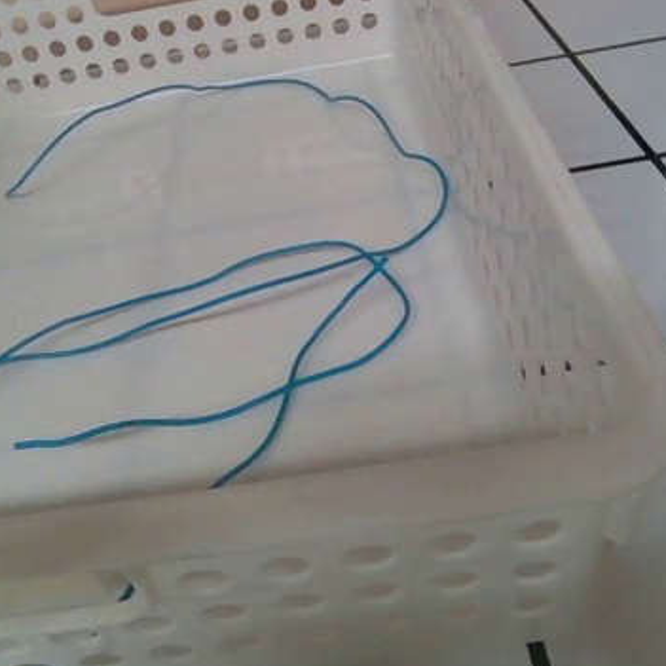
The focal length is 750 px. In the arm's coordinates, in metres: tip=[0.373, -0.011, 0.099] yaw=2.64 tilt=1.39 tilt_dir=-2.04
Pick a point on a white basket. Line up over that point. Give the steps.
White basket: at (441, 492)
Spot straight below the gripper: below the picture
Offset right in the picture: about 0.015 m
Offset up in the picture: about 0.015 m
Picture right, in the arm's axes = (cos(yaw), sin(yaw)) = (cos(2.64), sin(2.64)) = (-0.877, 0.481)
Picture up, in the arm's axes = (-sin(yaw), cos(yaw)) = (-0.481, -0.877)
Move = offset right * picture right + offset up * picture up = 0.015 * (-0.877, 0.481) + 0.015 * (-0.481, -0.877) = (-0.020, -0.006) m
Goal = tip + move = (0.373, -0.011) + (-0.020, -0.006) = (0.353, -0.017) m
Length of the move = sqrt((-0.020)^2 + (-0.006)^2) = 0.021 m
Already lined up (within 0.02 m)? 0.021 >= 0.02, so no
